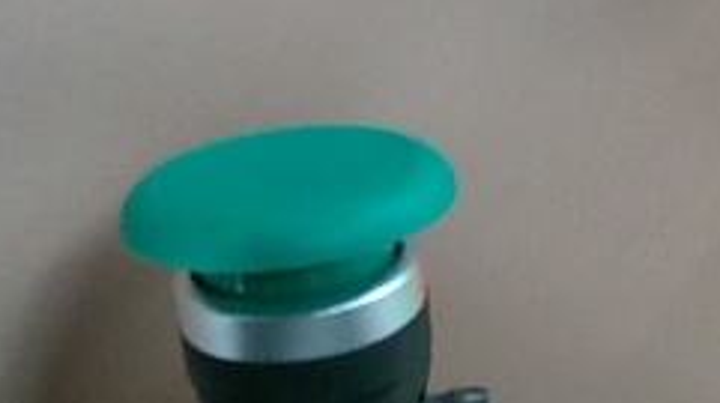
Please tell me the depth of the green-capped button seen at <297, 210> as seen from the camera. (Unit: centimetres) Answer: 13.2 centimetres
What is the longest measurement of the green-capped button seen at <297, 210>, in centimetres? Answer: 3.9 centimetres
